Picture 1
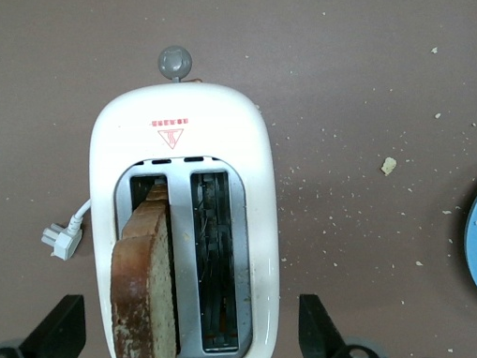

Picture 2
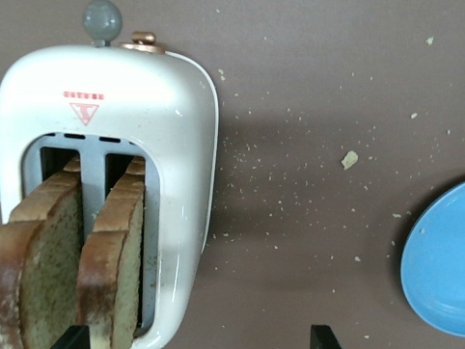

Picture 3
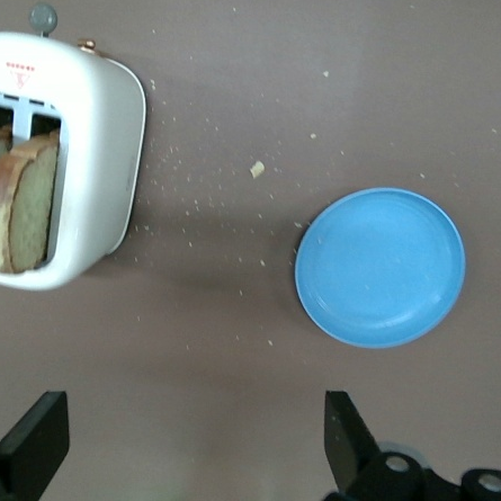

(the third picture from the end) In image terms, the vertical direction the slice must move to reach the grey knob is up.
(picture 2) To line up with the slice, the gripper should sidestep left.
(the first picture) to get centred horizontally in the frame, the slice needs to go right.
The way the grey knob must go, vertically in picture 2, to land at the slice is down.
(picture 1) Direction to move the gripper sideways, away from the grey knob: right.
